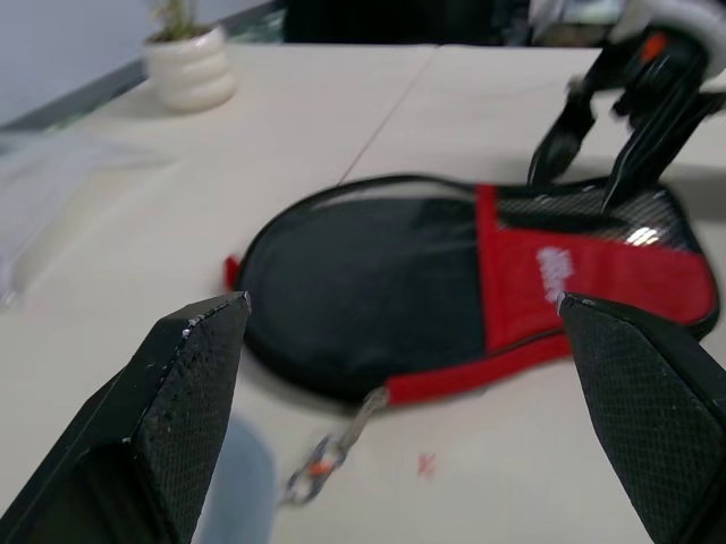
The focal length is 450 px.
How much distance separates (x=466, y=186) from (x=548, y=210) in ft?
0.224

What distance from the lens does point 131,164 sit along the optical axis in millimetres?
446

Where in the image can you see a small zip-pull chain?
(323,465)

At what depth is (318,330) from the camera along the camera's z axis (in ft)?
0.842

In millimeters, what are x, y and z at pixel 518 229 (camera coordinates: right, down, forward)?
(98, -28, 279)

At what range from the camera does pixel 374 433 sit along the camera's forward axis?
21.7 centimetres

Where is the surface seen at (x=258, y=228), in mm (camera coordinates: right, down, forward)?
(-81, -35, 346)

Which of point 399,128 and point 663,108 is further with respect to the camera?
point 399,128

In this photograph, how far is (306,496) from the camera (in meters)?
0.197

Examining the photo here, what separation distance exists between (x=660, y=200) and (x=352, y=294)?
20.6 cm

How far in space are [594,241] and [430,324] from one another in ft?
0.363

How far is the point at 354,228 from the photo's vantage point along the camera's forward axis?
32.2 cm

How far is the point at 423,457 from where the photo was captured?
206 mm

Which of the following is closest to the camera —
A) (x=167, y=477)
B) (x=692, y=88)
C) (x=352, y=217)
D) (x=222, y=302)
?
(x=167, y=477)

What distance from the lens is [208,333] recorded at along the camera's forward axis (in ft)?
0.260

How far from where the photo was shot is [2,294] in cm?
30.5

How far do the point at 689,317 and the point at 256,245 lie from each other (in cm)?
26.3

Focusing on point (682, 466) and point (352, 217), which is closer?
point (682, 466)
